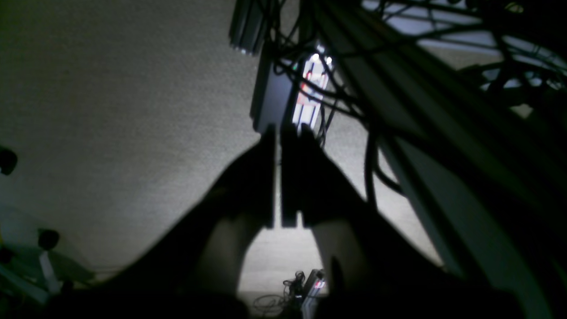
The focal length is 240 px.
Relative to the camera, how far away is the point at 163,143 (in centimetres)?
74.9

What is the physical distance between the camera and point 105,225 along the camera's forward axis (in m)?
0.96

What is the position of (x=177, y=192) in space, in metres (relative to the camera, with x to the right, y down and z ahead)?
(-0.377, 0.117, 0.872)

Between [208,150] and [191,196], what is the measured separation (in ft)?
0.74

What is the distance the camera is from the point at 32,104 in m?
0.68

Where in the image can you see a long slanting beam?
(414,145)

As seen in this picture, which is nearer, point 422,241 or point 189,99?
point 189,99

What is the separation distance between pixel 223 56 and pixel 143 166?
45.7 centimetres

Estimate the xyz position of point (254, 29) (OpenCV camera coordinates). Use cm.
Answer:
(-5.6, -25.4, 47.9)

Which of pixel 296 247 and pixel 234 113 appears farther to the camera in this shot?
pixel 296 247

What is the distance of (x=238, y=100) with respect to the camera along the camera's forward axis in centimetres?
67.0

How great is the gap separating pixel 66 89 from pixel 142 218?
0.51 metres

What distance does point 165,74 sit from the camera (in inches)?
24.74

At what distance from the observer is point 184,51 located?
59.6cm

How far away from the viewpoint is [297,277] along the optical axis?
1.36 metres

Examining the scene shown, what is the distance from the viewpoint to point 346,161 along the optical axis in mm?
813

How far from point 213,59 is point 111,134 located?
0.40 meters

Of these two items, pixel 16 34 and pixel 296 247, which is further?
pixel 296 247
